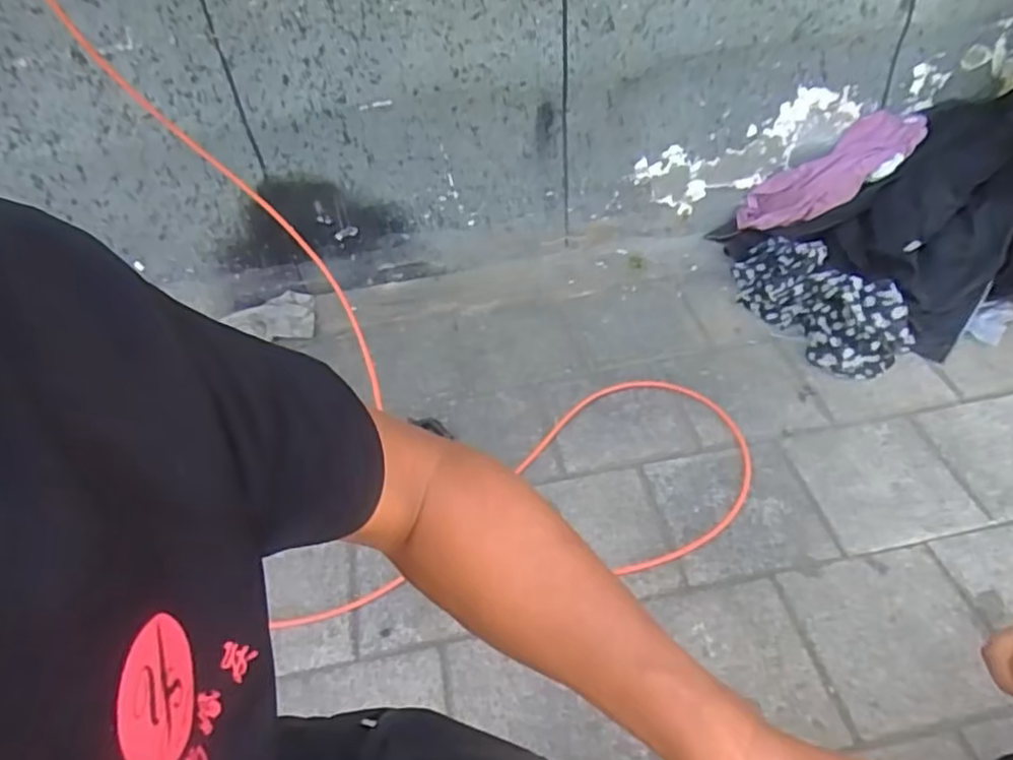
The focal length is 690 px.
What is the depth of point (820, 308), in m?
1.266
